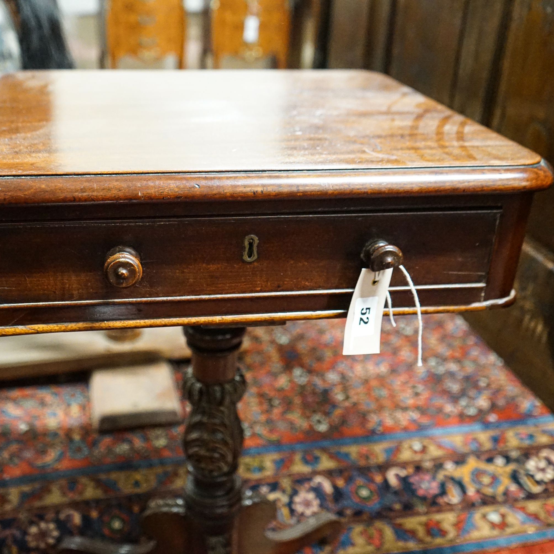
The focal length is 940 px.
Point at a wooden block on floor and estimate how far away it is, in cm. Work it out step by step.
Pixel: (133, 397)
Opposite edges: (90, 402), (177, 392)
Apparent size = sqrt((177 - 90)^2 + (402 - 392)^2) = 88 px
Physical size ≈ 11.5 cm
Distance = focal length * physical size / apparent size = 940 * 11.5 / 88 = 122.8 cm
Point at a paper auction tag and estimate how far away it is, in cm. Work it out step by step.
Pixel: (366, 313)
Opposite edges: (356, 353), (376, 272)
Apparent size = sqrt((376 - 356)^2 + (353 - 272)^2) = 83 px
Physical size ≈ 6.4 cm
Distance = focal length * physical size / apparent size = 940 * 6.4 / 83 = 72.5 cm
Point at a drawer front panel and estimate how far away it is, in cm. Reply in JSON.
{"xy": [222, 255], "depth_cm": 69.6}
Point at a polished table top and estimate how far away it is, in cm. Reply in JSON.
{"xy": [205, 135], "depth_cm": 75.4}
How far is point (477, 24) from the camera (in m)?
1.245
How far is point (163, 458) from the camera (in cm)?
116.0
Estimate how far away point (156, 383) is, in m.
1.272
